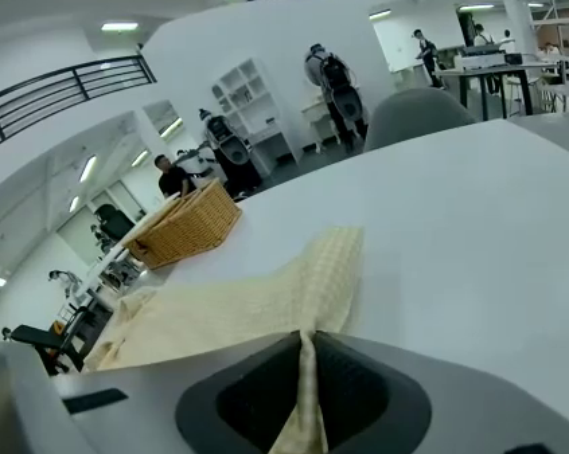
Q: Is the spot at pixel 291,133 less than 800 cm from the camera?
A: yes
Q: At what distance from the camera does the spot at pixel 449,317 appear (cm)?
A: 10.4 cm
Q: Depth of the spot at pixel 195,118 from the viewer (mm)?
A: 3793 mm
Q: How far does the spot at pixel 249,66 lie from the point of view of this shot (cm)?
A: 292.1 cm
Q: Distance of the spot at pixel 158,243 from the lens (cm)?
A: 42.0 cm
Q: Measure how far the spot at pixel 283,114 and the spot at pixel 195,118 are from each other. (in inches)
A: 73.6 in
